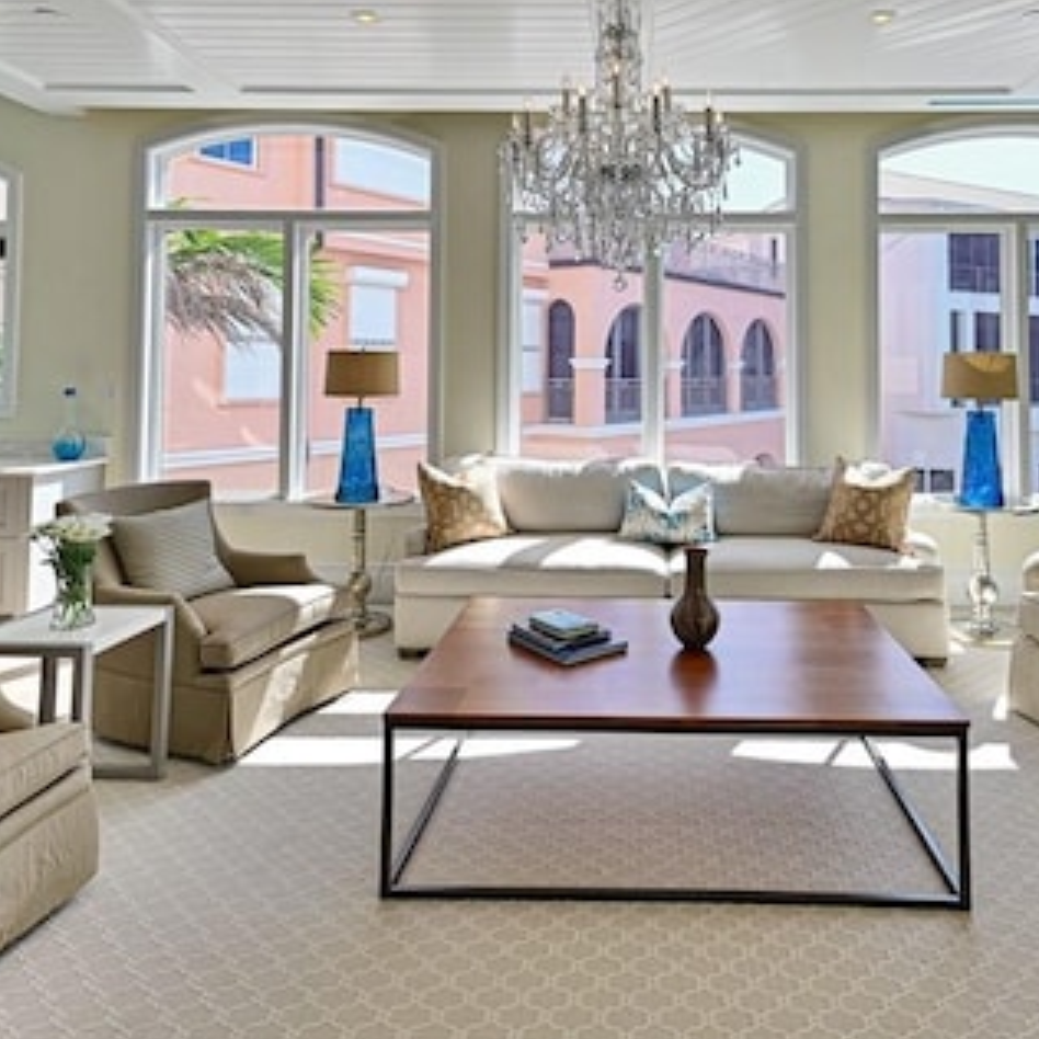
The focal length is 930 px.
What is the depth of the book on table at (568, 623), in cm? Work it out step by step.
Edge pixels: (526, 618), (609, 634)
Actual size ≈ 27.4 cm
Size in the image = sqrt((609 - 526)^2 + (634 - 618)^2) = 85 px
Depth = focal length * actual size / size in the image = 930 * 27.4 / 85 = 299.8 cm
